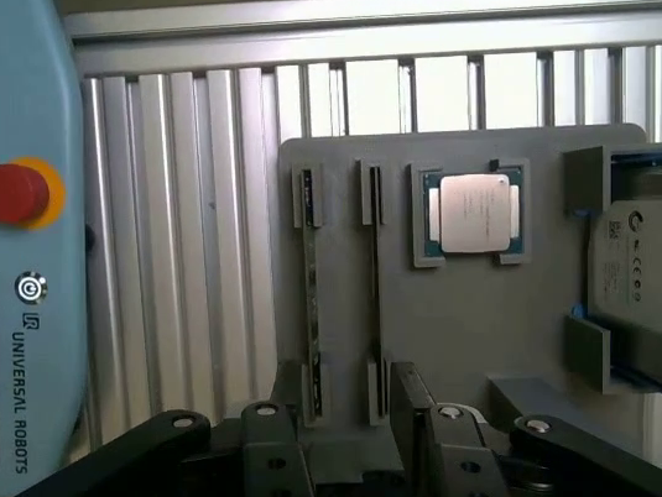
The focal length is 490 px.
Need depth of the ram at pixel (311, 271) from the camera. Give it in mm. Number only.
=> 275
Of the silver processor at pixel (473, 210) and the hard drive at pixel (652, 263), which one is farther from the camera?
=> silver processor
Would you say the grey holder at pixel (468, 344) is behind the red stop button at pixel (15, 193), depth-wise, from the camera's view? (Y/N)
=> Y
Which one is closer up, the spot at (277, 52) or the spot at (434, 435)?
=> spot at (434, 435)
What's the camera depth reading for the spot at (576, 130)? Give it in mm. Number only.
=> 281
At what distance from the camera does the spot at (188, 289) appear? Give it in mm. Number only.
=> 292
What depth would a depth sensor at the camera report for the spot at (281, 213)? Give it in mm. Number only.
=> 290
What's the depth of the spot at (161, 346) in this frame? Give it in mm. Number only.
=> 294
